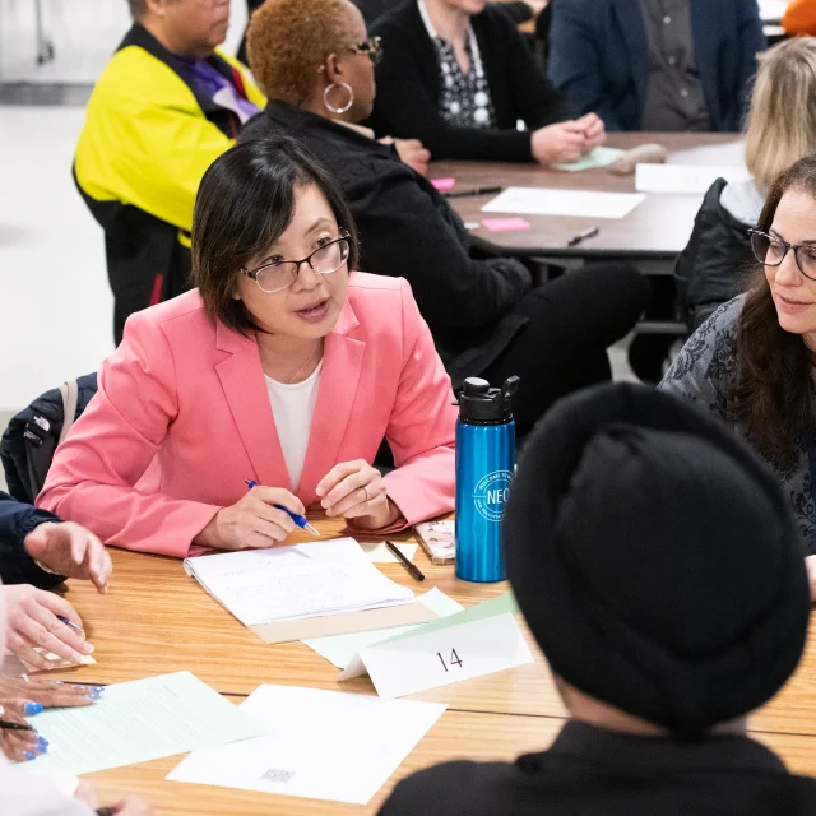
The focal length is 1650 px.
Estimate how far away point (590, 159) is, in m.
4.934
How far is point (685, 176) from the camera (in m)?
4.691
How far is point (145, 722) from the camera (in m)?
1.978
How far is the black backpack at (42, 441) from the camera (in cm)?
282.8
